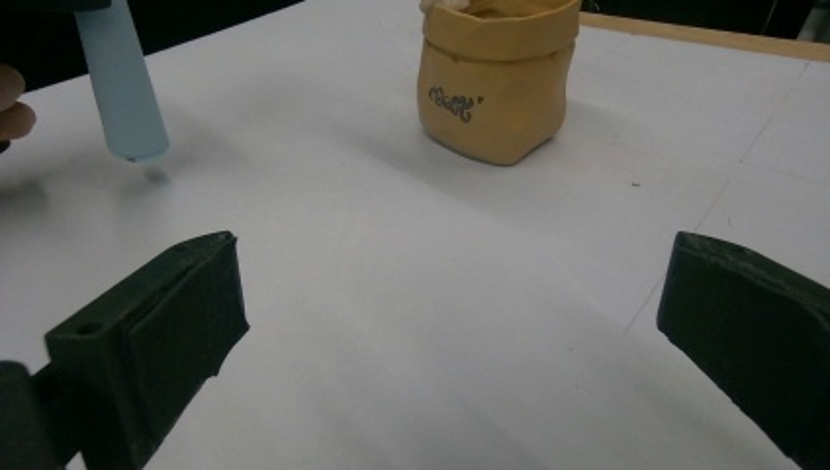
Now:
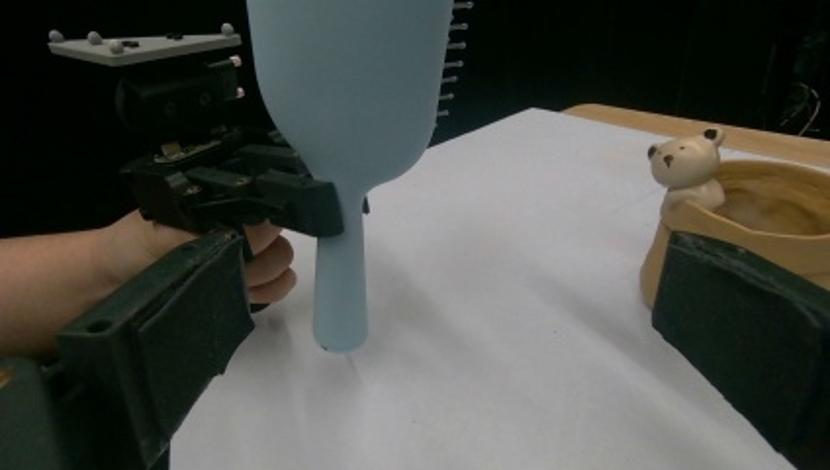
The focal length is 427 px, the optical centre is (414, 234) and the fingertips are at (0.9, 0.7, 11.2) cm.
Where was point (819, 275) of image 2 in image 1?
[531, 60]
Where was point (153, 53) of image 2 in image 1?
out of view
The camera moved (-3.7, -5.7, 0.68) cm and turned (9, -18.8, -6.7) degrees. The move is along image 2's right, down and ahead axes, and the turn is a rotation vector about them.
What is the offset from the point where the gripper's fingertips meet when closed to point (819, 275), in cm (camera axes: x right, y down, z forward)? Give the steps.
Match in image 1: (531, 60)
Lens distortion: small
Without the rotation = (531, 60) rotated by (-9, 18.8, 6.7) degrees = (711, 137)
Shift in y = 137 - 275 = -138 px
Pixels from centre = 137 - 234 = -97 px
Depth = (focal length × move down - pixels from centre × move ahead) / shift = (427 × (-5.7) - (-97) × 0.68) / (-138) = (-2433.9 - (-65.96)) / (-138) = -2367.94 / (-138) = 17.2 cm
Right of the camera ≈ 16.5 cm
Down from the camera ≈ 1.6 cm
From the fingertips = (right, down, depth) - fingertips = (16.5, 1.6, 17.2) - (0.9, 0.7, 11.2) = (15.6, 0.9, 6.0) cm
Between the fingers? no
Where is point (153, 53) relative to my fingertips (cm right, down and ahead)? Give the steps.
Match in image 1: out of view, so can't triangulate
Depth ≈ 19.2 cm
Right of the camera ≈ -11.9 cm
Down from the camera ≈ -8.2 cm
From the fingertips = (right, down, depth) - fingertips = (-11.9, -8.2, 19.2) - (0.9, 0.7, 11.2) = (-12.8, -8.9, 8.0) cm
Between the fingers? no
